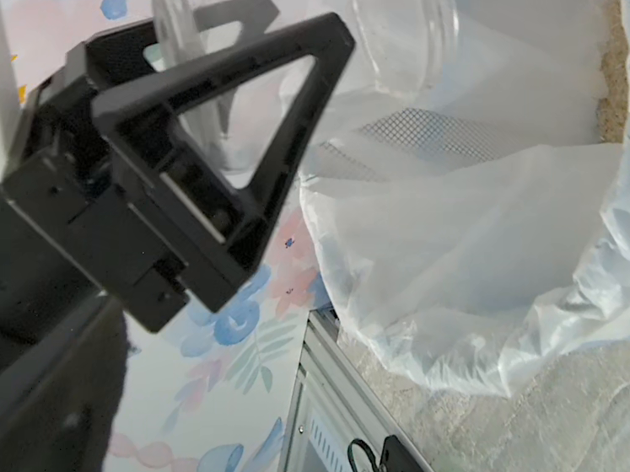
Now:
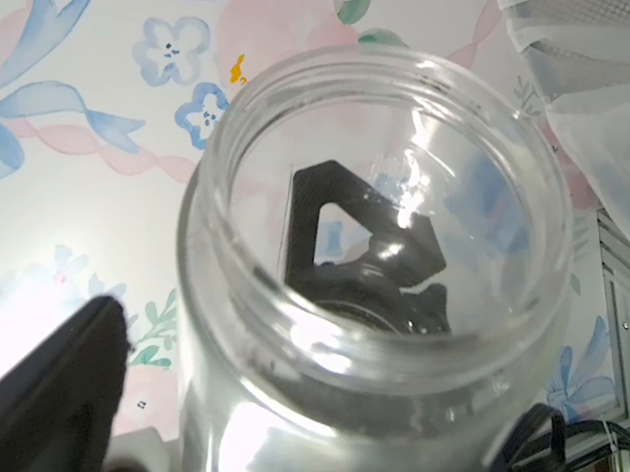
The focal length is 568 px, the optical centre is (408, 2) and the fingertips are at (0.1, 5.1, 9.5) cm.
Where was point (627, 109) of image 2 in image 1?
[358, 201]
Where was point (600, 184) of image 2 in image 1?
[323, 253]
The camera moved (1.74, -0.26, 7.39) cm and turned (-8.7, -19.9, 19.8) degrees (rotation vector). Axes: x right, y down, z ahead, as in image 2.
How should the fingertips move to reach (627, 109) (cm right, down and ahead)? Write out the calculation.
In image 1: (358, 201)
Lens distortion: small, but non-square pixels can throw off triangulation
Estimated depth ≈ 23.6 cm
Right of the camera ≈ 9.1 cm
Down from the camera ≈ 4.2 cm
Offset = (right, down, depth) - fingertips = (9.1, 4.2, 23.6) - (0.1, 5.1, 9.5) = (9.0, -0.9, 14.1) cm
Between the fingers? no
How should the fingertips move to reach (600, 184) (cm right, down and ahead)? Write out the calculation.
In image 1: (323, 253)
Lens distortion: small, but non-square pixels can throw off triangulation
Estimated depth ≈ 22.5 cm
Right of the camera ≈ 7.7 cm
Down from the camera ≈ 6.7 cm
Offset = (right, down, depth) - fingertips = (7.7, 6.7, 22.5) - (0.1, 5.1, 9.5) = (7.6, 1.6, 13.0) cm
Between the fingers? no
